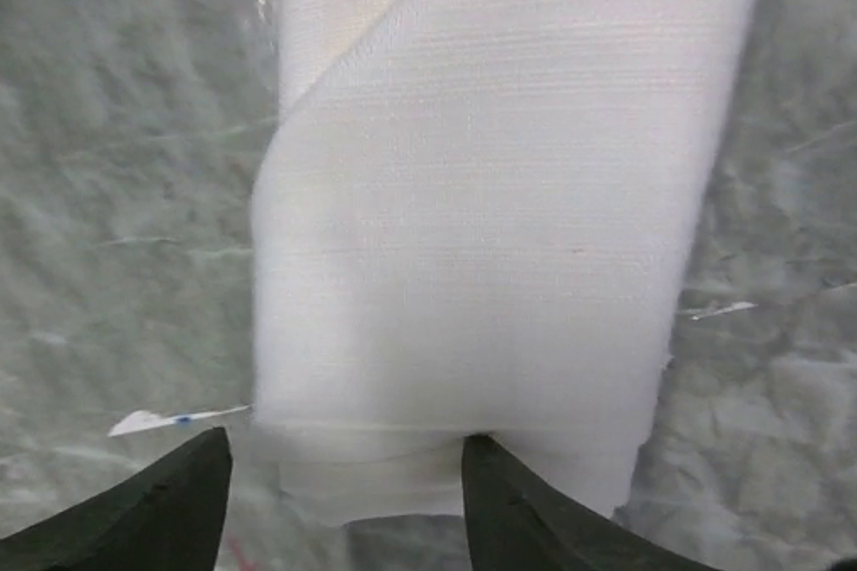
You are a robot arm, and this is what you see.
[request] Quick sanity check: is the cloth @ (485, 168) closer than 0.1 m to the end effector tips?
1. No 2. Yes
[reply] 2
